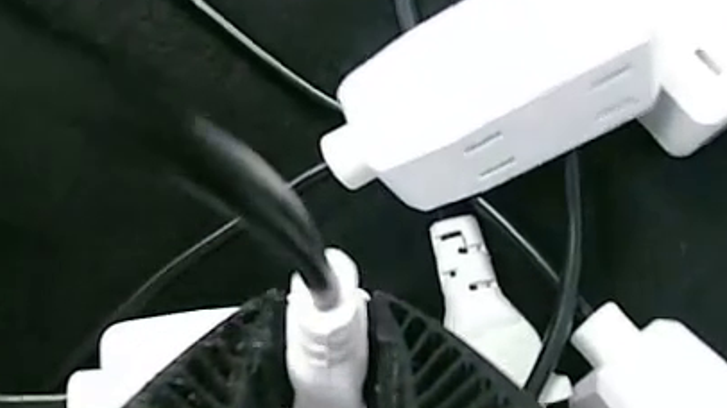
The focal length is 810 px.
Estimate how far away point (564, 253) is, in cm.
15.7
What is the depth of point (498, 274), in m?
0.156
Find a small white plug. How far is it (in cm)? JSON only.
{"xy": [326, 342], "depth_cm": 11.5}
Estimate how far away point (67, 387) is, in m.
0.155
